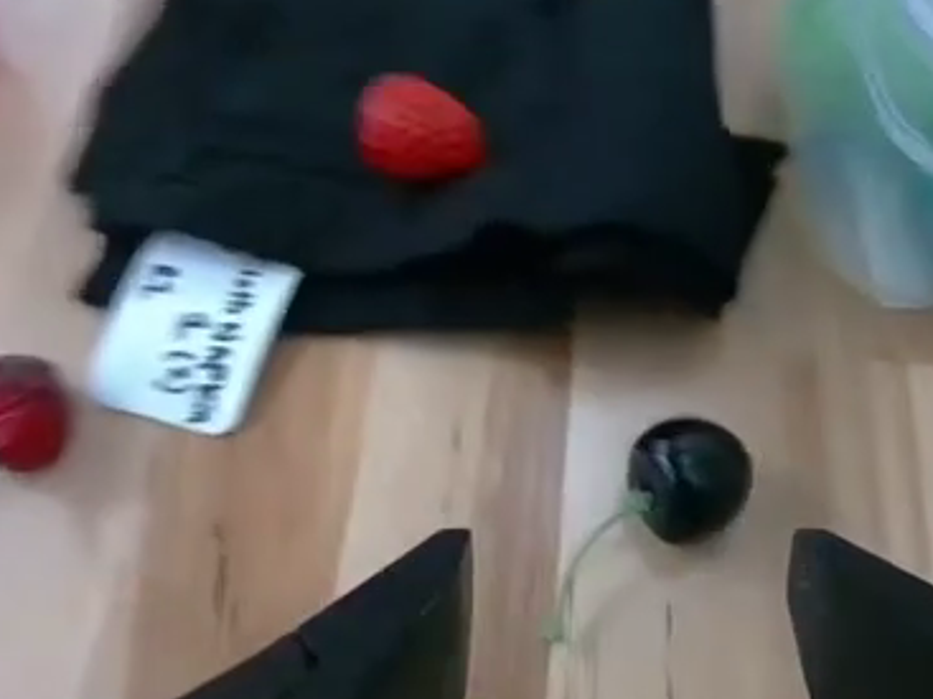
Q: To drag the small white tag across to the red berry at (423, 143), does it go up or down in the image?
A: up
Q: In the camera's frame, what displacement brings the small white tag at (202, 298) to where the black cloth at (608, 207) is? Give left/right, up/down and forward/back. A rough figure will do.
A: right: 4 inches, up: 1 inch, back: 1 inch
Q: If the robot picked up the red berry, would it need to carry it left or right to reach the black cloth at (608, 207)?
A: right
